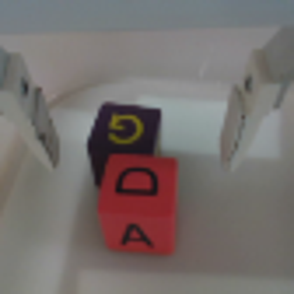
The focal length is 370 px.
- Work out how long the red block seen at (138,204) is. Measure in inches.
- Around 1.8in, longest side.
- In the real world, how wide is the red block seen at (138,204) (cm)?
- Roughly 3.3cm.
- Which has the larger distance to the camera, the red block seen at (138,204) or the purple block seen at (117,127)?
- I'd go with the purple block.
